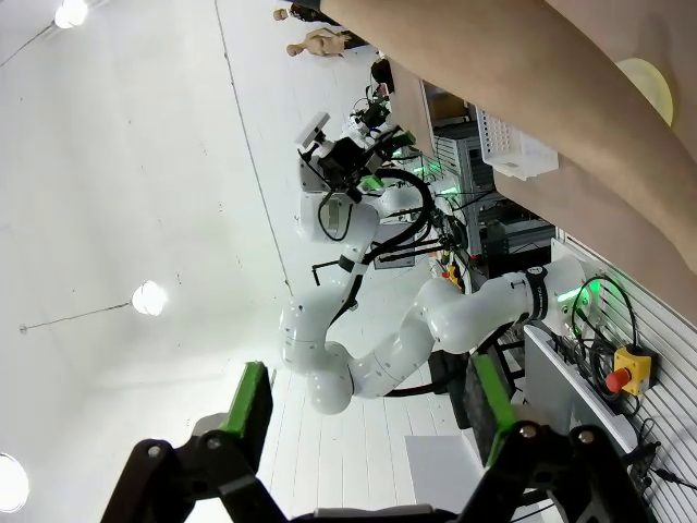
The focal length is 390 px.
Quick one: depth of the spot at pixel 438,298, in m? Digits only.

0.86

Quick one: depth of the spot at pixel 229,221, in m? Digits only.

4.53

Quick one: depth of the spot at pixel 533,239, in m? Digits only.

2.18

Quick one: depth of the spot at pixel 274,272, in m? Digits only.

4.80

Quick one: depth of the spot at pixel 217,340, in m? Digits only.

4.52

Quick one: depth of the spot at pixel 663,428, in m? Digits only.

0.54

